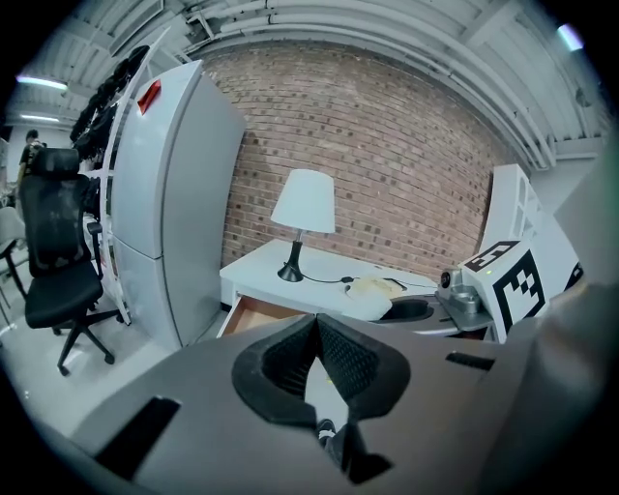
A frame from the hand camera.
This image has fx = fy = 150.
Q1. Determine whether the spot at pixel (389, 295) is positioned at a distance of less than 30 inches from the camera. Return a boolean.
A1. true

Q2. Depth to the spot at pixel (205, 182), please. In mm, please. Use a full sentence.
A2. From where the picture was taken, the spot at pixel (205, 182) is about 633 millimeters away.

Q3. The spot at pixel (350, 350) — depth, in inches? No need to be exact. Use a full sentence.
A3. Seen from the camera, the spot at pixel (350, 350) lies at a depth of 3 inches.

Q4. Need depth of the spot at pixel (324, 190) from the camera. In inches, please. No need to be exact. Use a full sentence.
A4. The spot at pixel (324, 190) has a depth from the camera of 16 inches.

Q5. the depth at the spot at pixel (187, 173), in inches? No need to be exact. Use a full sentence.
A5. The camera sees the spot at pixel (187, 173) at a depth of 19 inches.

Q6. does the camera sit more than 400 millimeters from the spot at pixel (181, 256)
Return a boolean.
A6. true

